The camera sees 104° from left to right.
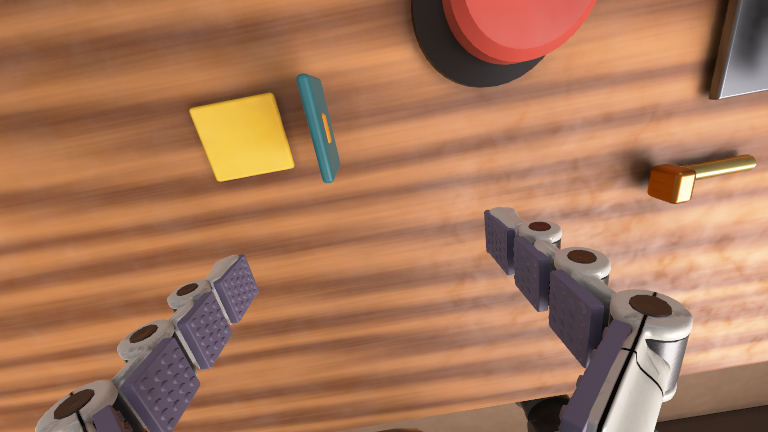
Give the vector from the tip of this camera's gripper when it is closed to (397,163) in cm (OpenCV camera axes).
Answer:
(2.4, -7.8, 19.6)

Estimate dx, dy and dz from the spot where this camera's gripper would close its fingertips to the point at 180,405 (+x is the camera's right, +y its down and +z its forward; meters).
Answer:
(-0.055, 0.041, -0.056)

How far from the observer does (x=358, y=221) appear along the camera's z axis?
0.37 metres

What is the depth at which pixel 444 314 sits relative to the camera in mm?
427

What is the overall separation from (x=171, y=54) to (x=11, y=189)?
9.82 inches

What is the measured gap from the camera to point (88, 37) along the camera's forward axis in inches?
11.30

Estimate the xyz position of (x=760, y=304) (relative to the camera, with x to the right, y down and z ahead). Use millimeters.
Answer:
(557, 131, 444)

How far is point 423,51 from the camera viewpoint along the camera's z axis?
0.30m

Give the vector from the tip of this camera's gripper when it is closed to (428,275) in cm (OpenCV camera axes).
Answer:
(6.8, 6.2, 25.3)

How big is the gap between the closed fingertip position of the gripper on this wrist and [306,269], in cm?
26.5

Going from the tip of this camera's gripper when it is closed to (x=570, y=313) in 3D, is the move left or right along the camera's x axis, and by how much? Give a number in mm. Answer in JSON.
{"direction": "right", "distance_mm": 61}

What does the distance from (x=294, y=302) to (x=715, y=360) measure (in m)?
0.67

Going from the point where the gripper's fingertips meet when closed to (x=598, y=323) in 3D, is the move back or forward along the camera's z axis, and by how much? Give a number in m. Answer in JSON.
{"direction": "back", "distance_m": 0.071}

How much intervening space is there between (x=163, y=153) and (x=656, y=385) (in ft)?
1.36

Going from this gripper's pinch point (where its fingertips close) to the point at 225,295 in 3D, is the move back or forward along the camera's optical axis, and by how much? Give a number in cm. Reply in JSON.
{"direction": "back", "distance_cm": 2.2}

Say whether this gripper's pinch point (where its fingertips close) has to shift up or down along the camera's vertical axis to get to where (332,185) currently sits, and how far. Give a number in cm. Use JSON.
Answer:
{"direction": "up", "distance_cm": 5.3}

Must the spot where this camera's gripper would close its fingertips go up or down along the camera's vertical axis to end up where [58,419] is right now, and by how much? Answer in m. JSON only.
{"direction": "down", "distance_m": 0.031}

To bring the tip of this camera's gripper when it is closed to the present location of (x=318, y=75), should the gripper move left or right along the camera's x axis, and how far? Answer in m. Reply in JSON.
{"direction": "left", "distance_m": 0.059}

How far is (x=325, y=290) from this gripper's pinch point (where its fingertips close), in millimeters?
278

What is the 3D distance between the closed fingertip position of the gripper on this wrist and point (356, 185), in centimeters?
21.2
